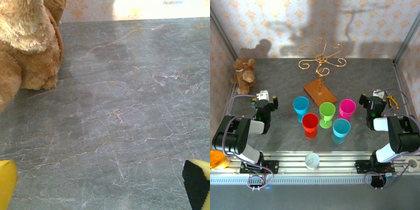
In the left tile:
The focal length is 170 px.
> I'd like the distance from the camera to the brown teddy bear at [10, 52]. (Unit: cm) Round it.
About 21 centimetres from the camera.
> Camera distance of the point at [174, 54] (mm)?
That's 298 millimetres.
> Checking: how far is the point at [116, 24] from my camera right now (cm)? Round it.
Close to 41 centimetres.
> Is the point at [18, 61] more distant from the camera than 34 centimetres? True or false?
False.
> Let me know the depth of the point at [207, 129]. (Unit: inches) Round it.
Roughly 8 inches from the viewpoint.
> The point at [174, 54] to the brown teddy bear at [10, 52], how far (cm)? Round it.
My estimate is 26 centimetres.
